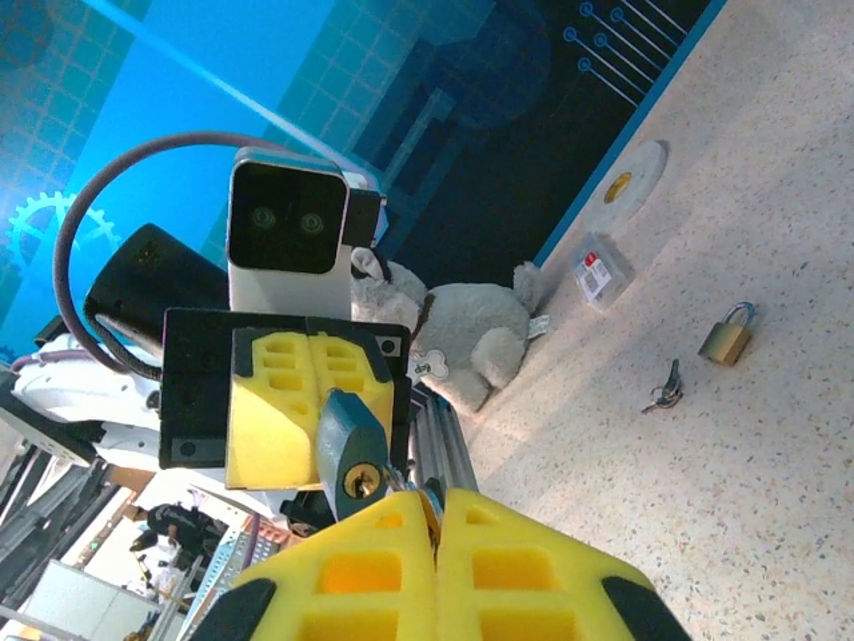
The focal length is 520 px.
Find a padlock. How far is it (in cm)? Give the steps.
Pixel: (727, 339)
Edges: (715, 323), (746, 341)
Span in pixels = √((746 - 715)² + (341 - 323)²) = 36 px
Physical span ≈ 2.2 cm
Depth = focal length × physical span / span in pixels = 520 × 2.2 / 36 = 31.8 cm
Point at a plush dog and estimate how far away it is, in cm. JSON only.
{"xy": [470, 327], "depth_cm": 57.8}
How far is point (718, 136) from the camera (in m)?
0.474
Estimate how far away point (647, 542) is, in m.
0.300
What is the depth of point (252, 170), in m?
0.183
